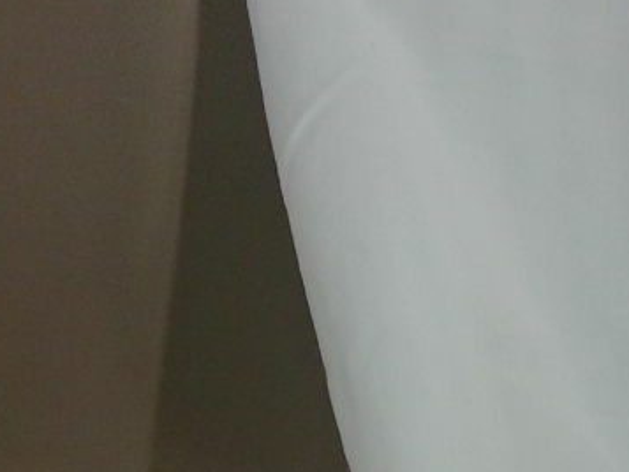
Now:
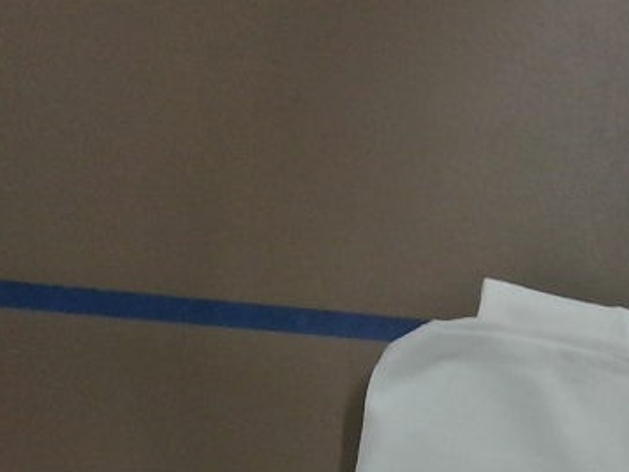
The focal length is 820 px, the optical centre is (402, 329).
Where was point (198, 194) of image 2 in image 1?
out of view
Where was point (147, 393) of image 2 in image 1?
out of view
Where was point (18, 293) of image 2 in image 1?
out of view
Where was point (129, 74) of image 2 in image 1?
out of view
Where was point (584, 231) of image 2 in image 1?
out of view
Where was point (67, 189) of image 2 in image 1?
out of view
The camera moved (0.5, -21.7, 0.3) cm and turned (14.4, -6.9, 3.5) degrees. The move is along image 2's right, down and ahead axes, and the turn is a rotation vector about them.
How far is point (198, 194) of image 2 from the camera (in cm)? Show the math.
Match in image 1: out of view, so can't triangulate
Depth ≈ 30.7 cm
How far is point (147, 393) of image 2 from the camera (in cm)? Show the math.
Match in image 1: out of view, so can't triangulate
Depth ≈ 28.4 cm
